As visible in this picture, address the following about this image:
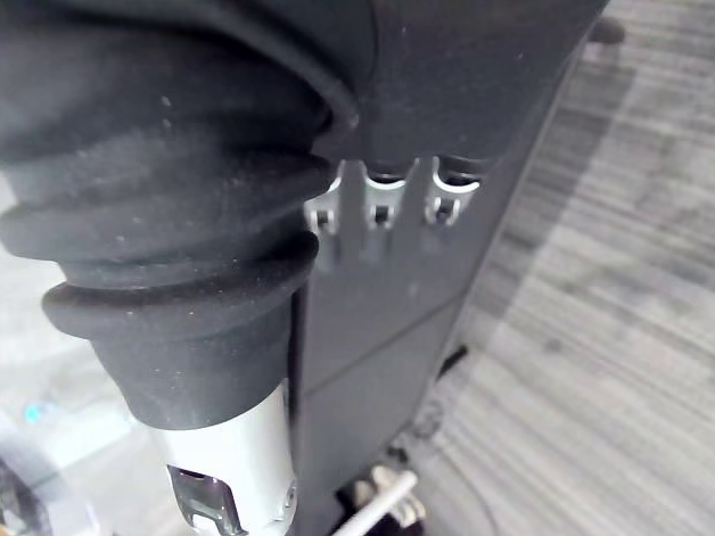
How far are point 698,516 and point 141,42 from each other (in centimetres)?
107.2

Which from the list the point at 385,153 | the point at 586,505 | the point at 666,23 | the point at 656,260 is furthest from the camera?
the point at 586,505

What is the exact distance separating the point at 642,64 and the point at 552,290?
401 mm

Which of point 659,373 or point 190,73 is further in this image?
point 659,373

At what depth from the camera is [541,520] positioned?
98.4 centimetres

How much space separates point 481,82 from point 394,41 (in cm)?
2.6

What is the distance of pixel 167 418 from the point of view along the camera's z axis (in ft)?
0.200

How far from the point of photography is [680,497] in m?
0.672

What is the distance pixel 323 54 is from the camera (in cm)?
5.7

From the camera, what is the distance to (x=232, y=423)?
2.56 inches

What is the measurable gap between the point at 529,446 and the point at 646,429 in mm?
304

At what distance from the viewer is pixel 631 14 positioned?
49.1 cm

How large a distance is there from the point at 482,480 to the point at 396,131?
1334 millimetres

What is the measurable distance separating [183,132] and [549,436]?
1.053m

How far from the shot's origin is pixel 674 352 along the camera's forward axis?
598mm

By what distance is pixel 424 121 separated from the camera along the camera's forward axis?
0.285ft

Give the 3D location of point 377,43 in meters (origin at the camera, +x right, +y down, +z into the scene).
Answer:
(0.003, -0.039, 0.062)

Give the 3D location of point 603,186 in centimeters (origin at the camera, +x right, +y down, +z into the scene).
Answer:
(41.3, -13.7, 59.2)

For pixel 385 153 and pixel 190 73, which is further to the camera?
pixel 385 153

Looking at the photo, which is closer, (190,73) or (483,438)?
(190,73)

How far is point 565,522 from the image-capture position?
0.919 m

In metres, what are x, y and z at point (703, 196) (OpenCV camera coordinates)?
(0.501, -0.104, 0.507)

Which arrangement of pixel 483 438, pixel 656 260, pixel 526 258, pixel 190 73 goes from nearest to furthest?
pixel 190 73 < pixel 656 260 < pixel 526 258 < pixel 483 438
